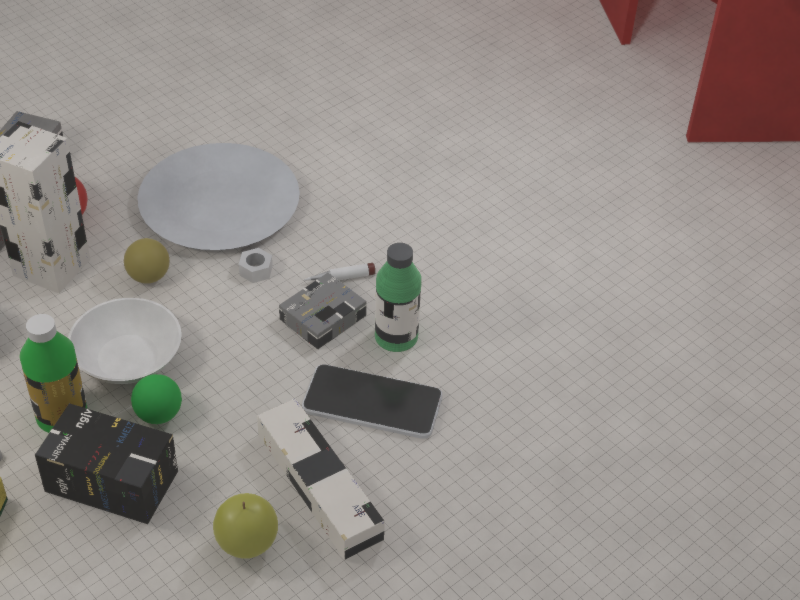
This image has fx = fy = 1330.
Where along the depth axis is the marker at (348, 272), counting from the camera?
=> 5.5 ft
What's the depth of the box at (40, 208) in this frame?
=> 5.1 ft
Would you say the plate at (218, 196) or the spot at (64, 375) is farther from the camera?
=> the plate at (218, 196)
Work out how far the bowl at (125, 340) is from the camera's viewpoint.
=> 5.3 ft
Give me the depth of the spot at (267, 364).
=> 5.2 ft
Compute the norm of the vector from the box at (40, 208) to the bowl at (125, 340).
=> 0.6 ft
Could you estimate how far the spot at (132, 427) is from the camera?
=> 4.7 ft
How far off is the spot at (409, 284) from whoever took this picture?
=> 5.0 ft
